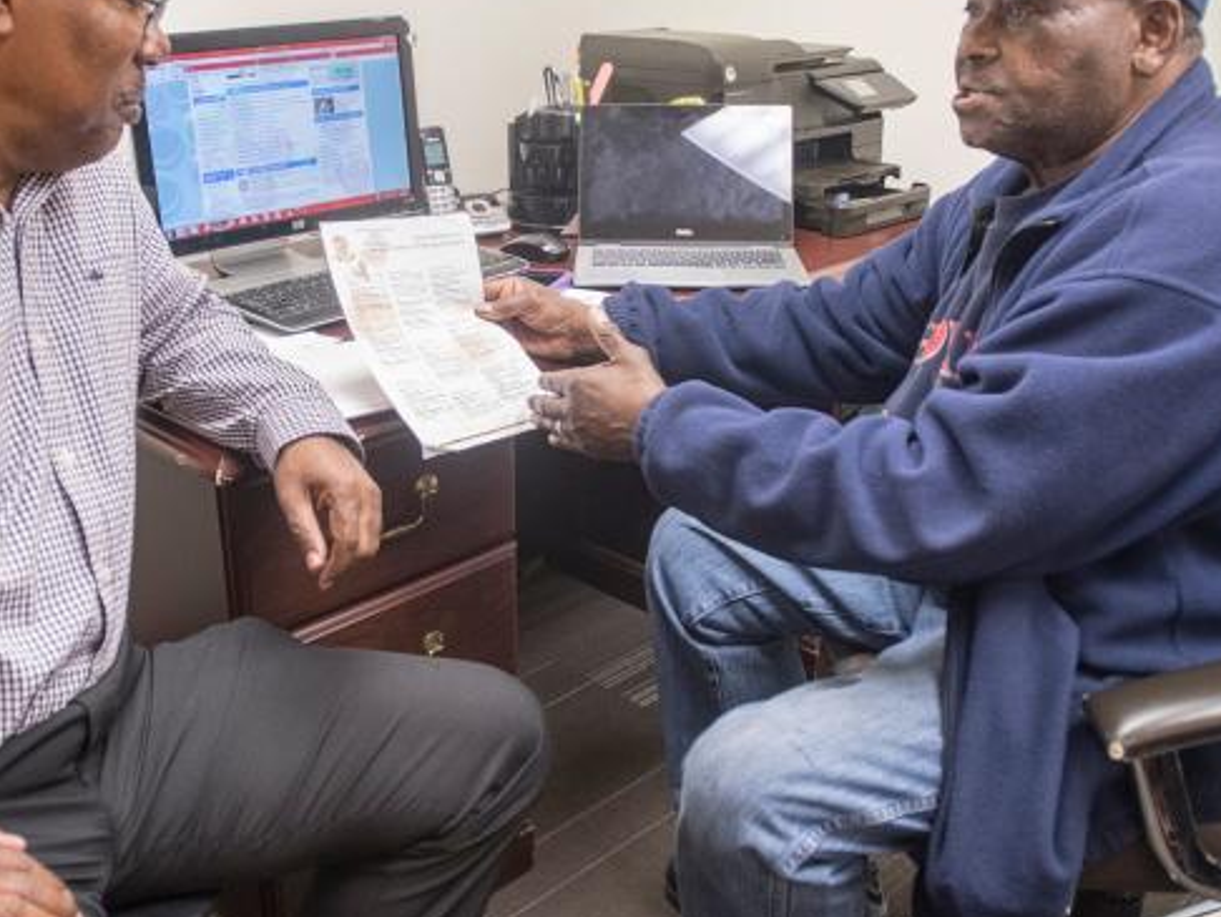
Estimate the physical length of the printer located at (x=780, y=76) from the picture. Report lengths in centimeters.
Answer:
47.3 centimeters
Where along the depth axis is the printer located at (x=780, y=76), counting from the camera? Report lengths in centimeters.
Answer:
194.8 centimeters
